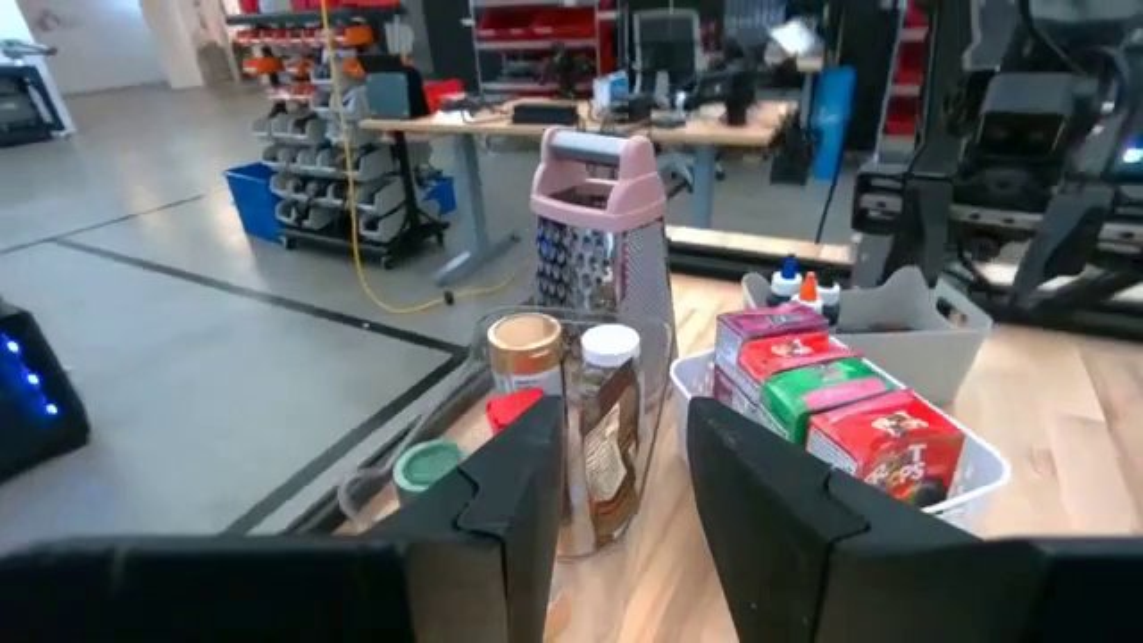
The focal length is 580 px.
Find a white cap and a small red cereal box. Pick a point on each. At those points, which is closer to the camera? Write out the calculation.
White cap: at (609, 342), depth ≈ 44.1 cm
Small red cereal box: at (886, 438), depth ≈ 30.4 cm
Depths: 30.4 < 44.1
Closer to the camera: small red cereal box
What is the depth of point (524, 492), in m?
0.069
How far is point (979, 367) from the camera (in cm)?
57.8
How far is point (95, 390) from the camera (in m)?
2.194
